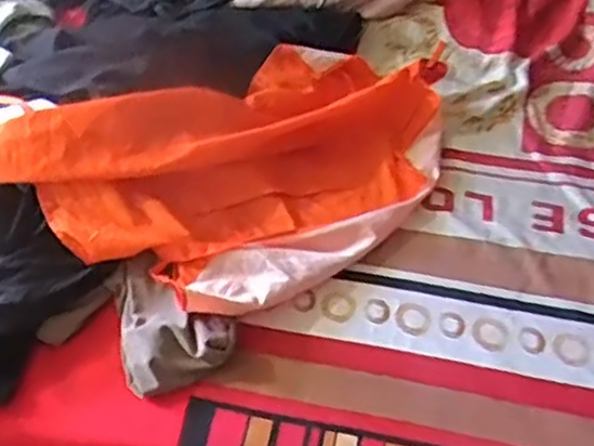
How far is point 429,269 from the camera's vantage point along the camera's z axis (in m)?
1.126

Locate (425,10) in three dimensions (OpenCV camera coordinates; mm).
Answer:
(243, -401, 1460)

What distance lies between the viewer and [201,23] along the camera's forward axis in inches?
52.41

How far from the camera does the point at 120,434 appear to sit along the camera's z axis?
996mm

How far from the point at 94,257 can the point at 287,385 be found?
0.331m

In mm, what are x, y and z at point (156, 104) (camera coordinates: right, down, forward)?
(-220, -185, 1203)

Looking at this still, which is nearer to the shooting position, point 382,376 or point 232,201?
point 382,376

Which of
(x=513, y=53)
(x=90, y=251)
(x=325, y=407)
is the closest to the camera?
(x=325, y=407)

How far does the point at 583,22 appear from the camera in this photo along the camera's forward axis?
137.6 cm

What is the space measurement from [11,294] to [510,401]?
665mm

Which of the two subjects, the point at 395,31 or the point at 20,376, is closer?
the point at 20,376

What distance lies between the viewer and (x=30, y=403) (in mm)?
1033

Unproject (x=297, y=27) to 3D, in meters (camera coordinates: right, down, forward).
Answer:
(0.000, -0.341, 1.348)

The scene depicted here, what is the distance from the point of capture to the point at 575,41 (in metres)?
1.415

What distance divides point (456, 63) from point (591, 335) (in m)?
0.597

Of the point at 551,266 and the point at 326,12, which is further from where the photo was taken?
the point at 326,12

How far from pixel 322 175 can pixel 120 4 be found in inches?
23.51

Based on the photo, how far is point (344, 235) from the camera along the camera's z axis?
1.132 meters

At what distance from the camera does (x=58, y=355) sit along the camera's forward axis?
1.071m

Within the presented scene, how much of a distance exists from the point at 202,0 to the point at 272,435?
883 mm

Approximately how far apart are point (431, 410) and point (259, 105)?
0.582m

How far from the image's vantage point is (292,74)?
1299 mm

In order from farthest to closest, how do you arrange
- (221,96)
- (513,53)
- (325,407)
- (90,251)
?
(513,53), (221,96), (90,251), (325,407)
